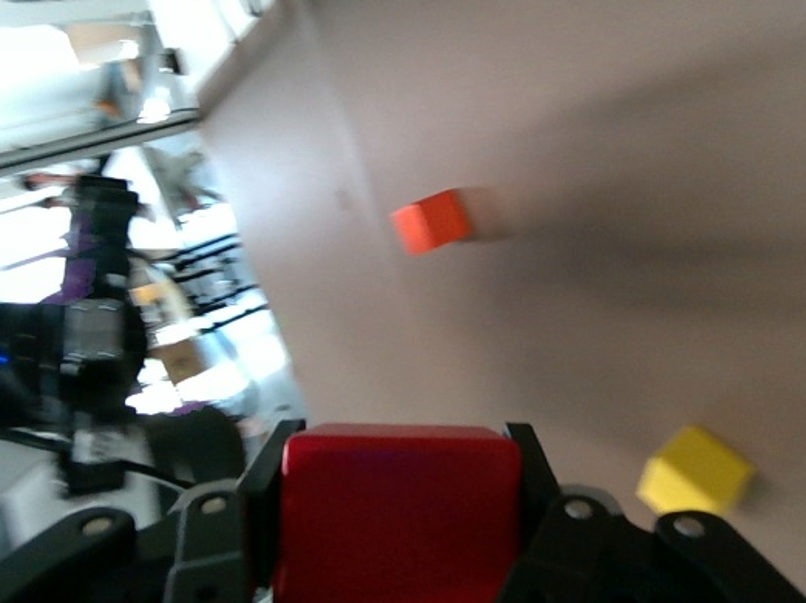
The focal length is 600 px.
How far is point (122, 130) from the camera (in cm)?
121.9
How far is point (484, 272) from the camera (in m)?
0.60
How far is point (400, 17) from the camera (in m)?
0.57
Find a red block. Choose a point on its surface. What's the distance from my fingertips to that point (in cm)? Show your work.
Where the fingertips would meet: at (410, 454), depth ≈ 16.4 cm
Red block: at (431, 222), depth ≈ 58.3 cm
Forward = object depth − fingertip depth = 58.3 − 16.4 = 41.9 cm
Right of the fingertips ≈ -0.7 cm
Down from the fingertips ≈ -7.3 cm
Total distance = √(forward² + right² + down²) = √(41.9² + (-0.7)² + (-7.3)²) = 42.5 cm
